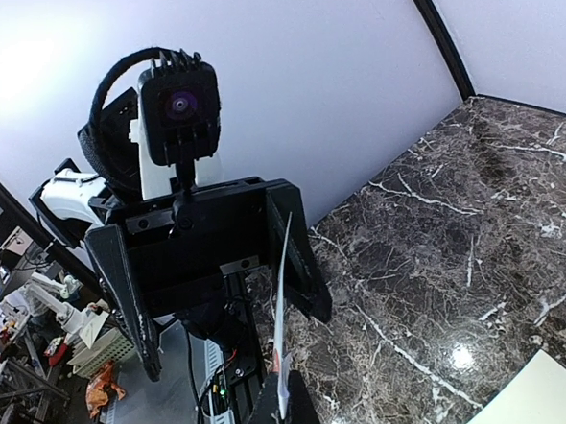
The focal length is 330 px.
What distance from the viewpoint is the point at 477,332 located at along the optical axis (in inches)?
12.91

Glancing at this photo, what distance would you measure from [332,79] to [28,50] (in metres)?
0.641

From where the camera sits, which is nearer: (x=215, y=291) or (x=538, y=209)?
(x=215, y=291)

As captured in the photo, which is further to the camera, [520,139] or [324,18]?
[324,18]

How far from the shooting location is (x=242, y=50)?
0.584m

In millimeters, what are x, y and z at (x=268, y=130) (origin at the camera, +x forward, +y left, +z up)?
(656, 30, 165)

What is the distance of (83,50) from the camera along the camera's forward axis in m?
0.505

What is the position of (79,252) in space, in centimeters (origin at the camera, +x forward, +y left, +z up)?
(66.5, 47.7, -9.4)

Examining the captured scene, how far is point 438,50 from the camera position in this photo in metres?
0.674

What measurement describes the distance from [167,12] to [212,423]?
2.424ft

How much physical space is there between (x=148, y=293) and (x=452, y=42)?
815 millimetres

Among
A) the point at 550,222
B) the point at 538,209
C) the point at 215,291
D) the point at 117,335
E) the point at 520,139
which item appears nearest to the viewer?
the point at 215,291

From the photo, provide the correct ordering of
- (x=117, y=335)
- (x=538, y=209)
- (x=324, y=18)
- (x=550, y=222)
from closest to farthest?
(x=550, y=222) < (x=538, y=209) < (x=324, y=18) < (x=117, y=335)

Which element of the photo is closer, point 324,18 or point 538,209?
point 538,209

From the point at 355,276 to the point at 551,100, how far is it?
1.719 ft

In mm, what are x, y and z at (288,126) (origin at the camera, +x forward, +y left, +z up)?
(662, -11, 177)

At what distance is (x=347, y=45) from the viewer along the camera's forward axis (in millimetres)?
626

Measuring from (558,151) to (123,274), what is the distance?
0.608 metres

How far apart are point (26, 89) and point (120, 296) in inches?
25.49

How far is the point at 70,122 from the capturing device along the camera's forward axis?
55.0 cm

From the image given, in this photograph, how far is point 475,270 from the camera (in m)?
0.388

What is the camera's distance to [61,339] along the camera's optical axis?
2205 millimetres

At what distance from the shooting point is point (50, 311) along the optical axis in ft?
8.541
